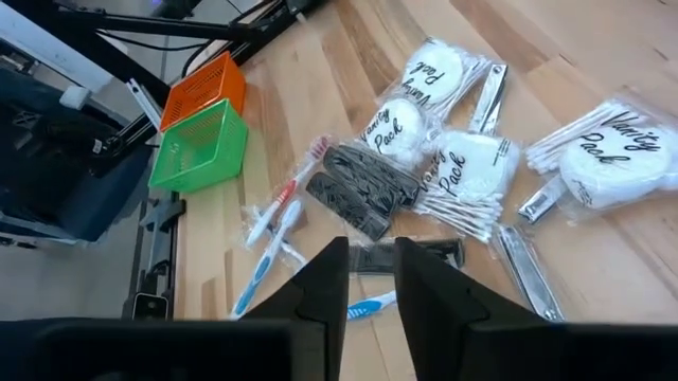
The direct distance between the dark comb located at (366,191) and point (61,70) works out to 463.1 cm.
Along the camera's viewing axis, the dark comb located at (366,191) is 36.3 cm out.
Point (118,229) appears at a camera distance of 244.3 cm.
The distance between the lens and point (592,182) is 23.1 cm.
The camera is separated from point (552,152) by 26.7 cm.
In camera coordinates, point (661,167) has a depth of 22.1 cm.
